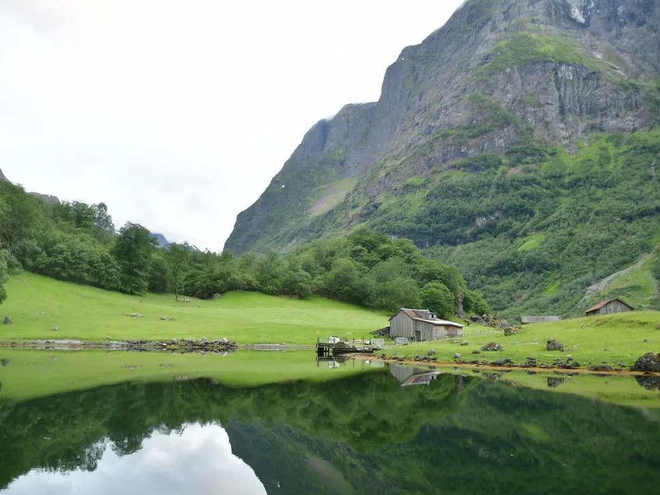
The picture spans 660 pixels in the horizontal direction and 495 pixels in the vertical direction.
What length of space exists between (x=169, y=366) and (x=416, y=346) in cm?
3347

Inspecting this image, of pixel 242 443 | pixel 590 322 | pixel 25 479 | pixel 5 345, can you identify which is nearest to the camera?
pixel 25 479

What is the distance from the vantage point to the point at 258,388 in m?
31.8

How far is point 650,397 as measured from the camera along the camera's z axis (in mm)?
28298

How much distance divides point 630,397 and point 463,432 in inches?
522

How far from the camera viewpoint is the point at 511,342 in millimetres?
61071

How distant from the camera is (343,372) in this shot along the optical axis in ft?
143

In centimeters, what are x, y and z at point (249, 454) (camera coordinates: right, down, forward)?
(-279, 712, 1794)

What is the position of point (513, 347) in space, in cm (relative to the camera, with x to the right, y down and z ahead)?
(1941, 1064, 5633)

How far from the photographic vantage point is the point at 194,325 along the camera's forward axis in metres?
72.7

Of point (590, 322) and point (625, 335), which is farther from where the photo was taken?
point (590, 322)

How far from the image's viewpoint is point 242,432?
68.1 feet

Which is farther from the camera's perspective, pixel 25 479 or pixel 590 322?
pixel 590 322

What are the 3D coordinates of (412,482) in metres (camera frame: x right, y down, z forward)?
(2.25, 6.47, 14.46)

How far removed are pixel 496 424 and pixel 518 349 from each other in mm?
34998

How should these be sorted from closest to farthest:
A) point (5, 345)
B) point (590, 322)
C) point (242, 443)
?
point (242, 443) < point (5, 345) < point (590, 322)

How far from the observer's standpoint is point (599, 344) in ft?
170

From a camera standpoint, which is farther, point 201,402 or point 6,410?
point 201,402

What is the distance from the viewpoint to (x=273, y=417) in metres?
23.7

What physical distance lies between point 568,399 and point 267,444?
17388 millimetres

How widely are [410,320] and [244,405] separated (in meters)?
56.0

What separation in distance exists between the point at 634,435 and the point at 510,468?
680 centimetres

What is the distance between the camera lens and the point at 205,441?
1922 cm
